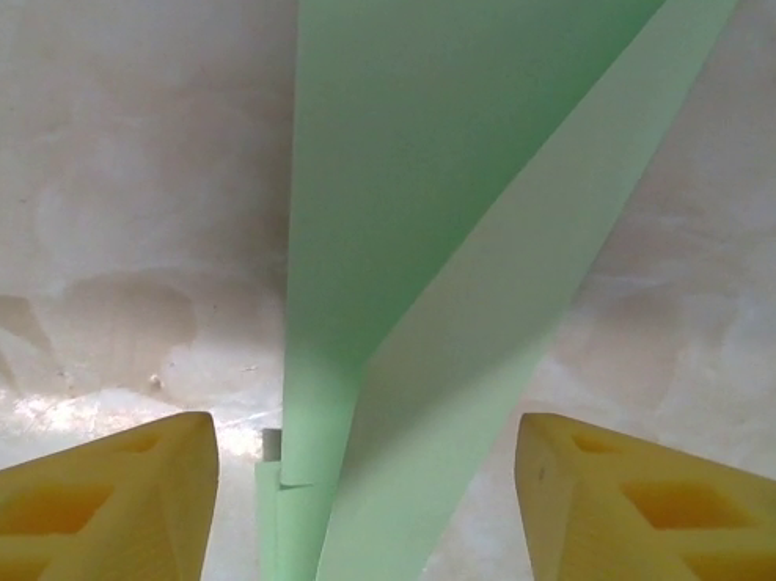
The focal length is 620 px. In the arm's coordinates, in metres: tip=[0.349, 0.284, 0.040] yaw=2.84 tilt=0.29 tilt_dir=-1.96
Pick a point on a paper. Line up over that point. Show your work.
Paper: at (443, 142)
Spot straight below the gripper: (368, 435)
Error right in the image: about 0.014 m
Error up in the image: about 0.044 m
Image right, in the arm's axes = (cos(yaw), sin(yaw)) = (cos(2.84), sin(2.84)) = (-0.955, 0.297)
Image up, in the arm's axes = (-sin(yaw), cos(yaw)) = (-0.297, -0.955)
Move = error right * image right + error up * image up = 0.014 * (-0.955, 0.297) + 0.044 * (-0.297, -0.955) = (-0.026, -0.038) m
Goal = tip + move = (0.349, 0.284) + (-0.026, -0.038) = (0.323, 0.246) m
Length of the move = sqrt((-0.026)^2 + (-0.038)^2) = 0.046 m
Lined up to begin with (within 0.02 m)? 0.046 >= 0.02, so no
